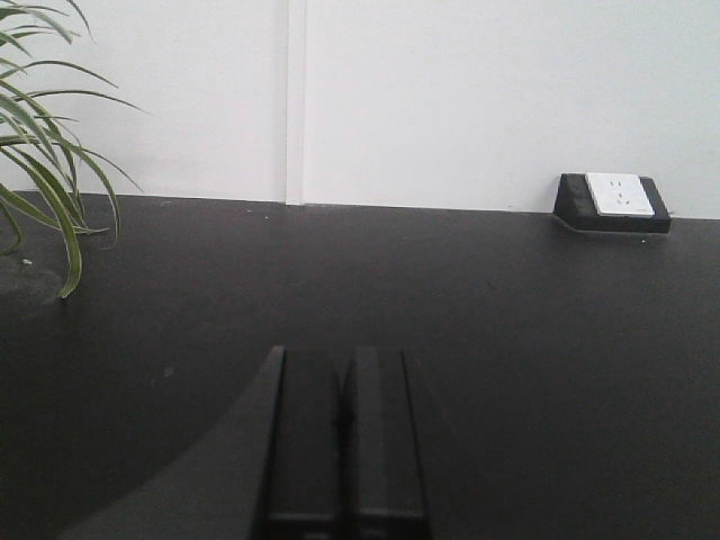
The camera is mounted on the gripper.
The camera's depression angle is 23 deg.
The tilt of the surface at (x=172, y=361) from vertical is 90 deg.
